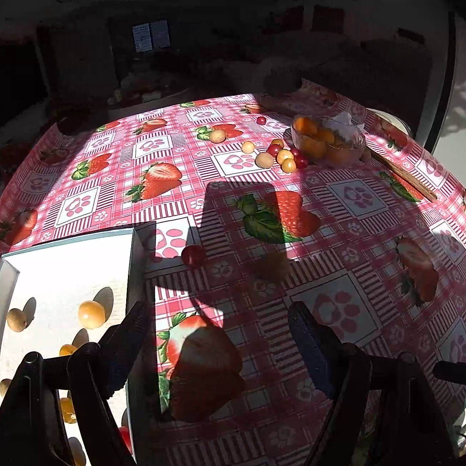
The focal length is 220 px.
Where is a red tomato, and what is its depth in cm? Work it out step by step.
Position in the image: (192, 254)
Edge pixels: (182, 251), (204, 260)
Size in the image = √((204 - 182)² + (260 - 251)²) = 24 px
Physical size ≈ 2.1 cm
Distance = focal length · physical size / size in the image = 220 · 2.1 / 24 = 19.2 cm
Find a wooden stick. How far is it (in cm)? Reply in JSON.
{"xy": [391, 165], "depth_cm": 28.4}
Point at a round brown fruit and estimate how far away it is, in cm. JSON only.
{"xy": [90, 311], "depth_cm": 15.1}
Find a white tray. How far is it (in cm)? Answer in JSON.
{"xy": [62, 274], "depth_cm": 19.5}
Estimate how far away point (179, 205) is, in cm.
25.2
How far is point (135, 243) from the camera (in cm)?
17.9
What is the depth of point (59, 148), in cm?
41.5
